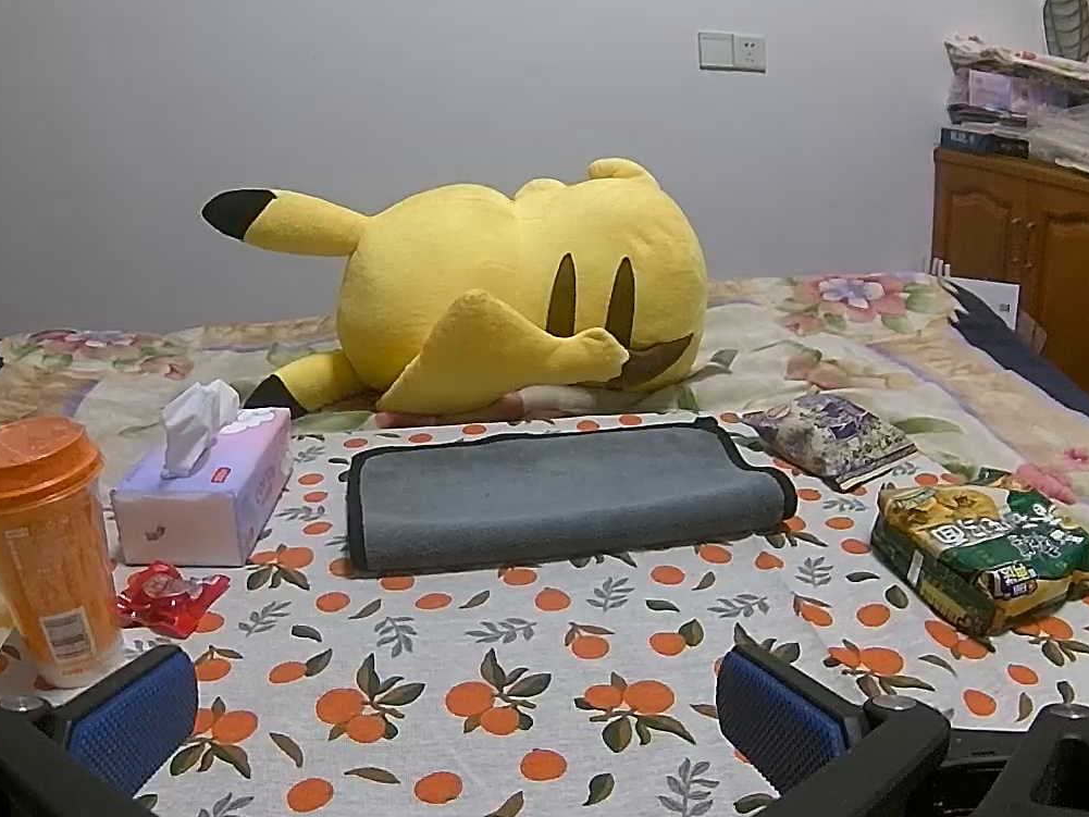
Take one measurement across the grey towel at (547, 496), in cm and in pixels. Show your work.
True size ≈ 30.3 cm
Opposite edges: (346, 515), (785, 474)
Apparent size = √((785 − 346)² + (515 − 474)²) = 441 px
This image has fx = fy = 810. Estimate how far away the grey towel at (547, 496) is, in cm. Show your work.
Depth = focal length × true size / apparent size = 810 × 30.3 / 441 = 55.7 cm
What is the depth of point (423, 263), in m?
0.76
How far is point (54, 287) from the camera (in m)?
1.78
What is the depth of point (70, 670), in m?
0.39
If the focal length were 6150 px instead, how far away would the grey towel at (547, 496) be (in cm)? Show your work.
Depth = focal length × true size / apparent size = 6150 × 30.3 / 441 = 422.6 cm
